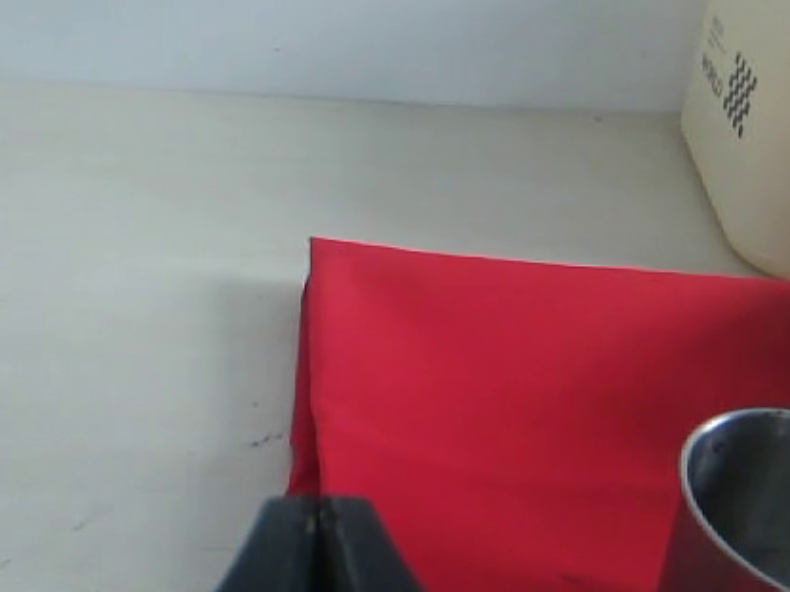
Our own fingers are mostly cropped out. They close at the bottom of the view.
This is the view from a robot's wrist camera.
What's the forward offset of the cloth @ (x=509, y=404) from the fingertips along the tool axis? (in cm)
About 25.0 centimeters

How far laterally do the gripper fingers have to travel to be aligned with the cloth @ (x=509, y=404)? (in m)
Right by 0.080 meters

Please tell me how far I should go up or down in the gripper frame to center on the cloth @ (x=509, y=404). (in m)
Down by 0.099 meters

